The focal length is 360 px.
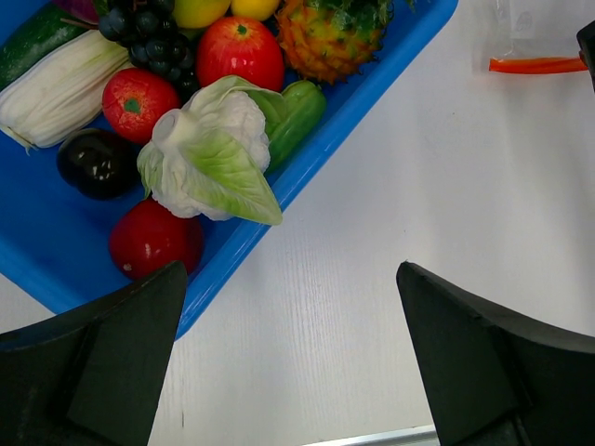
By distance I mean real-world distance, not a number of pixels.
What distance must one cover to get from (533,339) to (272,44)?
1.027ft

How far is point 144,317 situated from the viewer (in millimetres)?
109

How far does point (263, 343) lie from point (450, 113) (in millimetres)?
331

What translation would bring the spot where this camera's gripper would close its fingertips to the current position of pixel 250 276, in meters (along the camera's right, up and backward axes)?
(-0.047, -0.032, -0.219)

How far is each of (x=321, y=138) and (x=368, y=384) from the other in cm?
26.6

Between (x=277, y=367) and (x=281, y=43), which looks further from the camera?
(x=277, y=367)

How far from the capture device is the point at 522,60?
1.381 ft

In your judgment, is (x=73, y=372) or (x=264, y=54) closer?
(x=73, y=372)

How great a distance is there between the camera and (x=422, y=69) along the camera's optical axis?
1.367 feet

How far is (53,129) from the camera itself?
1.024ft

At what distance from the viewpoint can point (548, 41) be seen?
1.458ft

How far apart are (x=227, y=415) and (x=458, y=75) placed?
0.453 meters

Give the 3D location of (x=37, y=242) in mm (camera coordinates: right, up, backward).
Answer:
(-182, -11, -250)

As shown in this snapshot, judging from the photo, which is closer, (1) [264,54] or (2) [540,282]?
(1) [264,54]

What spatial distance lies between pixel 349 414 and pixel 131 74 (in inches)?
15.10

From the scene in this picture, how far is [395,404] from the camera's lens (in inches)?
15.17

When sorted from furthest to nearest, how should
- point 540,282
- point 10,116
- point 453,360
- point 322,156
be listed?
1. point 540,282
2. point 10,116
3. point 322,156
4. point 453,360

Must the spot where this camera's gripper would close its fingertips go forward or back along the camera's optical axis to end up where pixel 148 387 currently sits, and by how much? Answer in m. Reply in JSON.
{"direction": "back", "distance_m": 0.037}

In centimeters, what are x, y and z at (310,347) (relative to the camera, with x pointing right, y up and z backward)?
(1.1, -12.6, -37.3)

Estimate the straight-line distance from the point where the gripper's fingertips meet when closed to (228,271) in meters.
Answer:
0.107

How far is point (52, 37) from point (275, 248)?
0.274 m

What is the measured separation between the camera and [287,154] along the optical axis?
1.123 ft

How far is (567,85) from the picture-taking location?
1.468ft

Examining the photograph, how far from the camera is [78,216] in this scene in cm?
32.7

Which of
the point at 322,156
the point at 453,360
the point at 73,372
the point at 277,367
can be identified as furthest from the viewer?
the point at 277,367

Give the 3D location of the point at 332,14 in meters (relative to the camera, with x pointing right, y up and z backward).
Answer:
(0.027, 0.170, -0.289)

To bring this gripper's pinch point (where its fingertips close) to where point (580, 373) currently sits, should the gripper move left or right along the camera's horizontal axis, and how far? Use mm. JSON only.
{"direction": "right", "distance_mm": 46}
